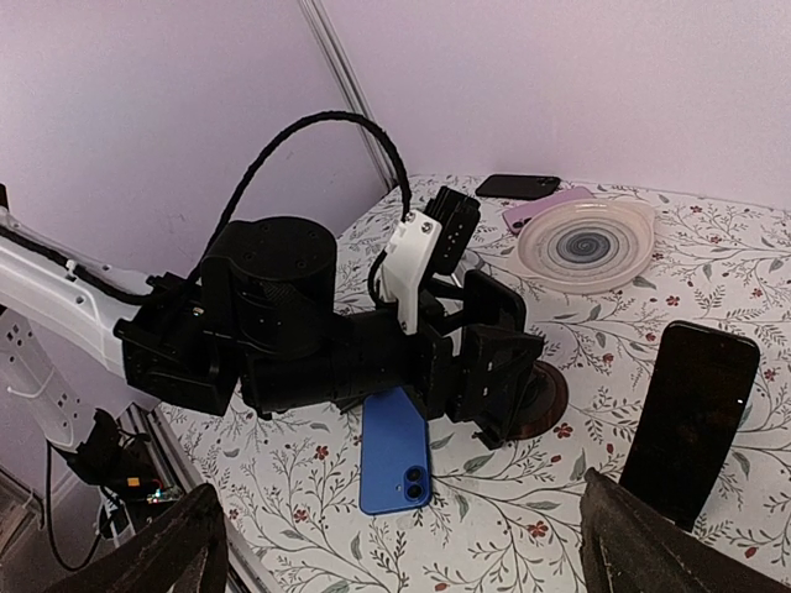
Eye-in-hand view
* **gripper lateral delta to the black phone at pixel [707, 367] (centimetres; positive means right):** +19.8
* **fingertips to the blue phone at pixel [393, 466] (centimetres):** 31.3
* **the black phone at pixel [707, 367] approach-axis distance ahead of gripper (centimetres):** 11.2
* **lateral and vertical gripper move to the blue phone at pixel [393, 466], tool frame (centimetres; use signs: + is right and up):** (-0.4, -22.7)
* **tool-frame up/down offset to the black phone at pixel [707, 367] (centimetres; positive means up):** -4.7
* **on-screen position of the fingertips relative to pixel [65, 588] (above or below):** above
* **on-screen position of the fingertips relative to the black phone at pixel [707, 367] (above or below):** below
